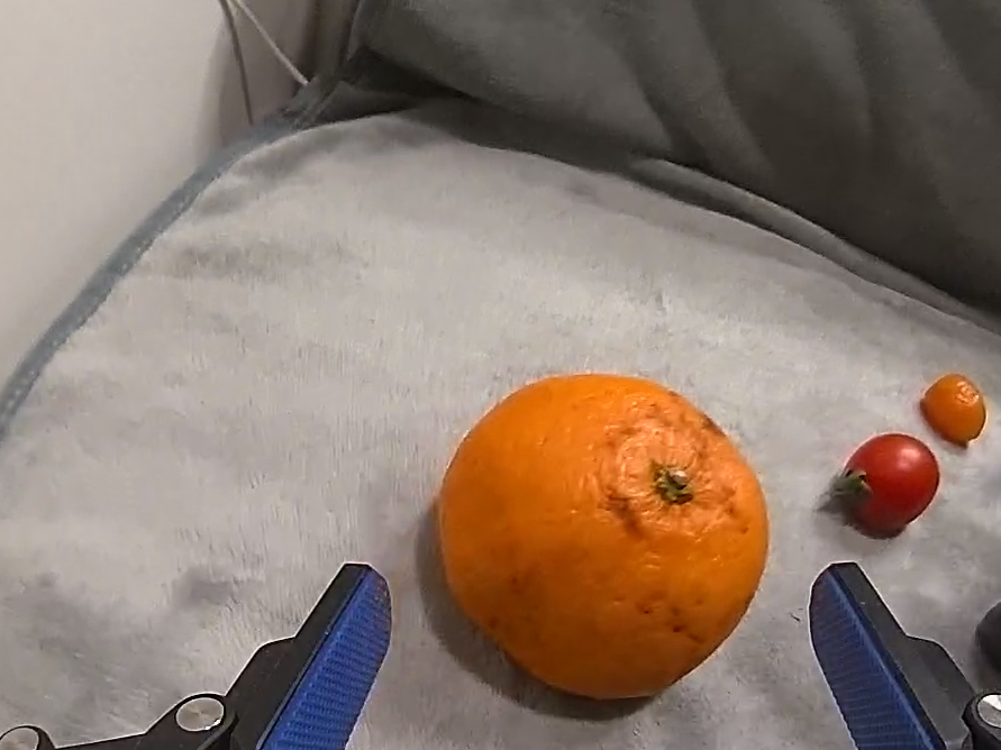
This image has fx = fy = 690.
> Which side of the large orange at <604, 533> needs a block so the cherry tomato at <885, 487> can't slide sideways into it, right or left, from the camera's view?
right
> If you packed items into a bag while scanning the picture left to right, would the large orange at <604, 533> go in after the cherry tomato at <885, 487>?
no
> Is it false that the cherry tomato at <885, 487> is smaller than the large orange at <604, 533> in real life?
no
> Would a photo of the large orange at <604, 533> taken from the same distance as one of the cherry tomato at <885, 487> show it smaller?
no
